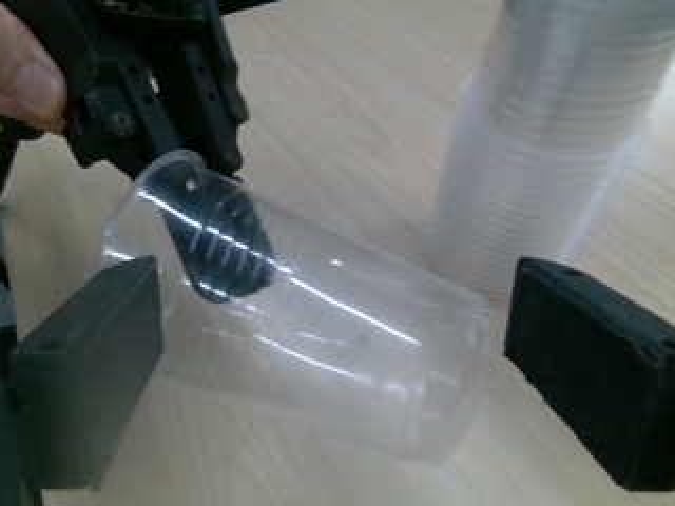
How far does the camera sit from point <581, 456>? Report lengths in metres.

0.193 metres

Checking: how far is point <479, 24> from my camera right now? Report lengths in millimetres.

464 millimetres

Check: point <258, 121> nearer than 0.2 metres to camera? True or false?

false

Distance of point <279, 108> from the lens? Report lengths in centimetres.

36.3 centimetres

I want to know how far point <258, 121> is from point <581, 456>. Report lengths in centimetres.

29.0 centimetres

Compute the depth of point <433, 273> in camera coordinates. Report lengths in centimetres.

25.3 centimetres

